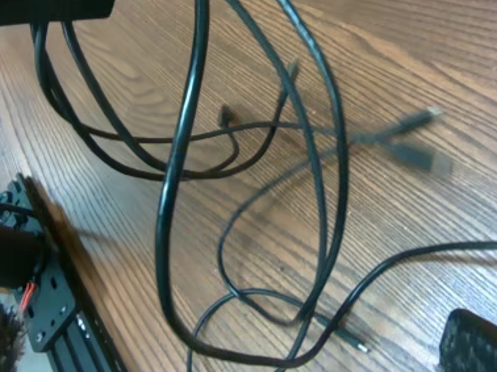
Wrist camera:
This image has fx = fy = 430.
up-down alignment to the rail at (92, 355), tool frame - 243 mm down
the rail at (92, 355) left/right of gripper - Left
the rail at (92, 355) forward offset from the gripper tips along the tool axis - 212 mm
